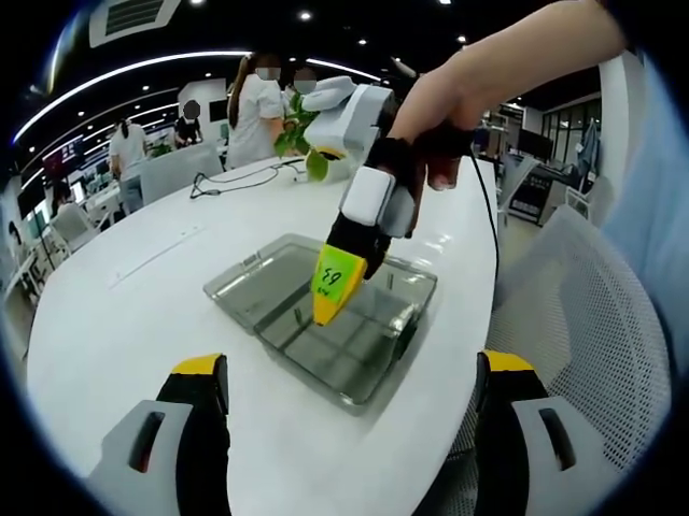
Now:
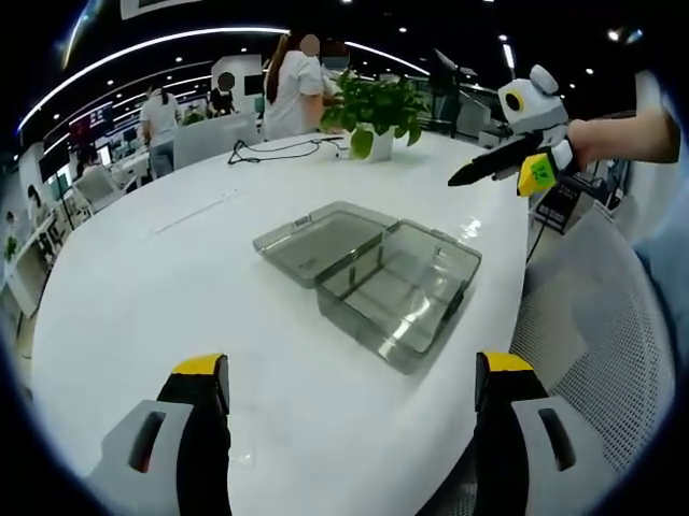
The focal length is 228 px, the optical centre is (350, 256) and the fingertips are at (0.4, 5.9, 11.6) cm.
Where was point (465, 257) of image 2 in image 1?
[419, 282]
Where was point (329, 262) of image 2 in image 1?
[274, 305]
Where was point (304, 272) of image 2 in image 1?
[249, 318]
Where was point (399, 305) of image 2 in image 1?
[349, 343]
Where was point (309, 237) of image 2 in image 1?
[259, 276]
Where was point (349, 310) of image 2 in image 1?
[289, 360]
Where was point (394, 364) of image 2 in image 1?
[343, 408]
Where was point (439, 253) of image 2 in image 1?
[392, 280]
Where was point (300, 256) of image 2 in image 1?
[249, 299]
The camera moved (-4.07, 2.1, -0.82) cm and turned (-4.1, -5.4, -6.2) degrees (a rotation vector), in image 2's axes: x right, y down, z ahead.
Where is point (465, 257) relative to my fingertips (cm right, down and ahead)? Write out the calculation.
Same point in image 1: (419, 282)
Lens distortion: too large to triangulate
Depth by eye ~ 24.5 cm
Right of the camera ~ 13.7 cm
Down from the camera ~ 0.1 cm
Offset = (right, down, depth) - fingertips = (13.7, 0.1, 24.5) - (0.4, 5.9, 11.6) = (13.3, -5.8, 12.9) cm
Between the fingers? no
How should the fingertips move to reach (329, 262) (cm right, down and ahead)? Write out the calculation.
Same point in image 1: (274, 305)
Lens distortion: too large to triangulate
Depth by eye ~ 24.4 cm
Right of the camera = (x - centre x) * depth / focal length = (329 - 350) * 24.4 / 228 = -2.2 cm
Down from the camera = (y - centre y) * depth / focal length = (262 - 256) * 24.4 / 228 = 0.6 cm
Offset = (right, down, depth) - fingertips = (-2.2, 0.6, 24.4) - (0.4, 5.9, 11.6) = (-2.6, -5.3, 12.8) cm
Between the fingers? no
